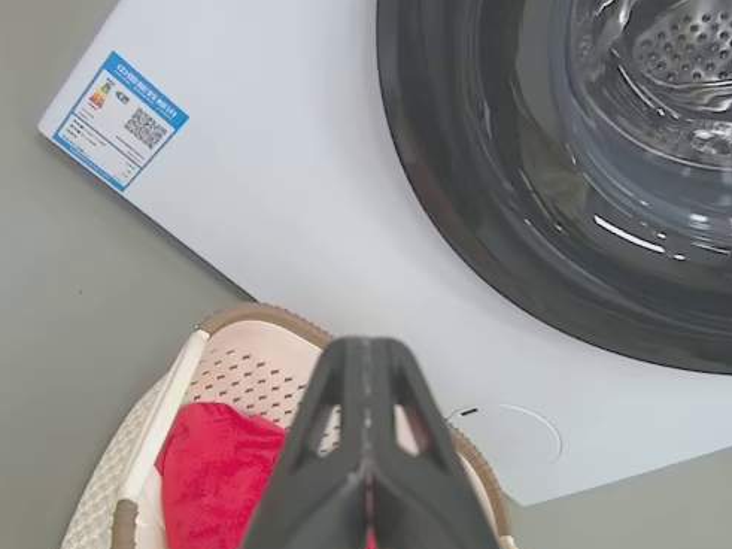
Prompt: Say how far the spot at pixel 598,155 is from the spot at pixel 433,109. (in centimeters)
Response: 12.6 centimeters

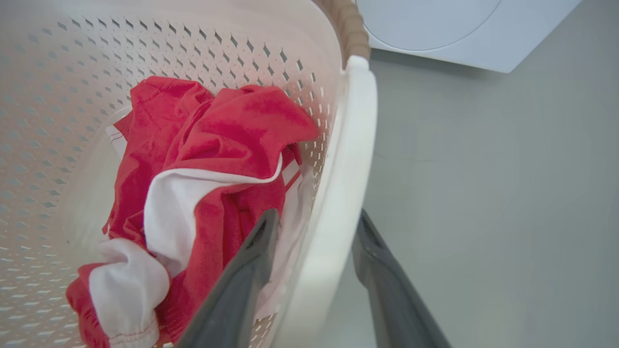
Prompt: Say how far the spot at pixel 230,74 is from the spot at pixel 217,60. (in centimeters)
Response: 1.4 centimeters

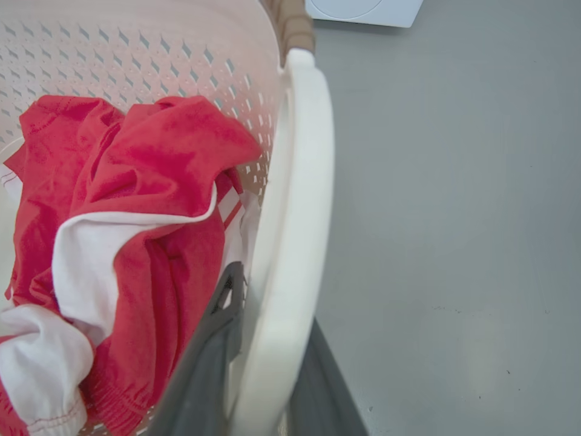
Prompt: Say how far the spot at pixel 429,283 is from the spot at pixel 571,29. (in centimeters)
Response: 21.5 centimeters

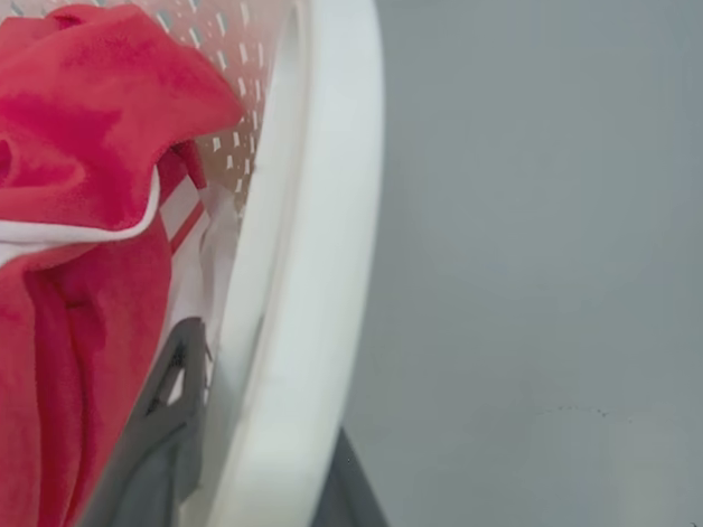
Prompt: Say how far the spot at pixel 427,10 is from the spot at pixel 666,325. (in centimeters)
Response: 16.8 centimeters

